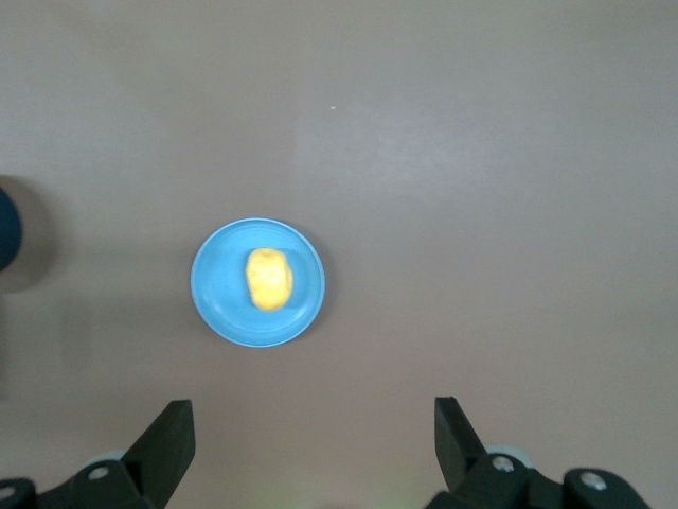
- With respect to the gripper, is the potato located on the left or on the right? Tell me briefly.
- Left!
